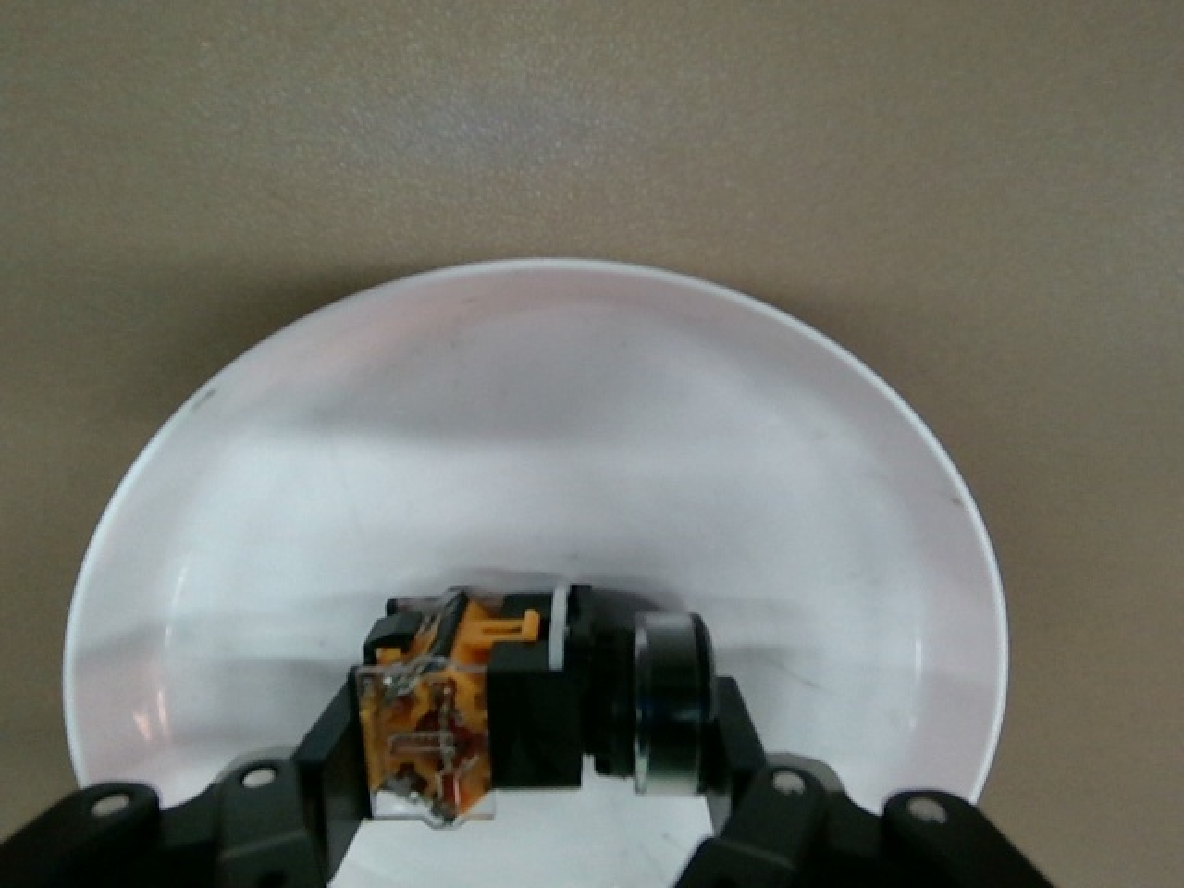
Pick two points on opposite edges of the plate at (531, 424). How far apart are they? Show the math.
True size ≈ 16.5 cm
Edges: (97, 530), (985, 535)
Apparent size = sqrt((985 - 97)^2 + (535 - 530)^2) = 888 px
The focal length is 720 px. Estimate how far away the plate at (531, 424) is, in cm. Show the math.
Distance from the camera = focal length * true size / apparent size = 720 * 16.5 / 888 = 13.4 cm
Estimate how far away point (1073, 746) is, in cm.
17.8
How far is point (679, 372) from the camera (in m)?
0.14
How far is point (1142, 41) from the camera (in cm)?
13.6
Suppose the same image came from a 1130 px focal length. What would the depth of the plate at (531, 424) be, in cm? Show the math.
Distance from the camera = focal length * true size / apparent size = 1130 * 16.5 / 888 = 21.0 cm
